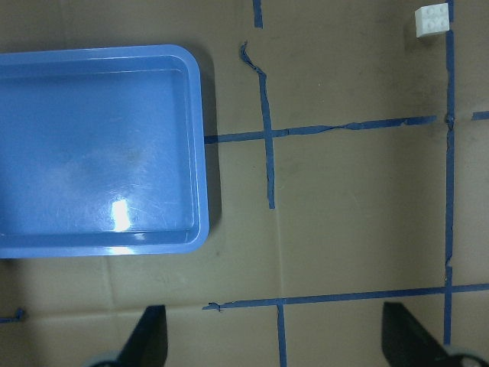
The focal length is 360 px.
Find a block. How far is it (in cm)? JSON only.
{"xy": [432, 18], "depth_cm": 42.3}
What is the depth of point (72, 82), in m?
0.47
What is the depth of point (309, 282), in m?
0.51
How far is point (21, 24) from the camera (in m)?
0.46
